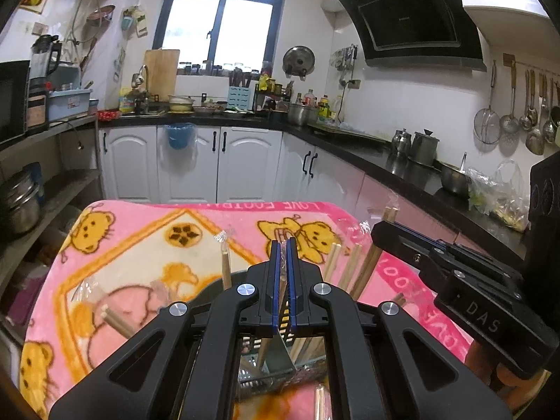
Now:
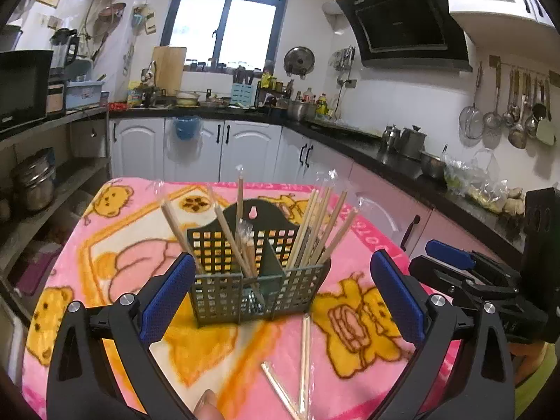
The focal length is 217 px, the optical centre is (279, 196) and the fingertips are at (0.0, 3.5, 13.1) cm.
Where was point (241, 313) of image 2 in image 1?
[241, 393]
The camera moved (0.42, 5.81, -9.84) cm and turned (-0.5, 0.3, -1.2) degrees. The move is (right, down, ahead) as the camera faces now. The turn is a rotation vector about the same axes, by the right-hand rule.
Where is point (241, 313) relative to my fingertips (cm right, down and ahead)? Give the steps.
In image 1: (241, 393)
Lens distortion: too large to triangulate
Depth by eye ≈ 26.1 cm
Right of the camera ≈ -5.2 cm
Down from the camera ≈ 15.9 cm
Offset = (right, down, depth) − fingertips = (-5.2, 15.9, 26.1) − (0.0, 3.5, 13.1) = (-5.2, 12.4, 13.0) cm
Would closing now pinch that exact spot? no
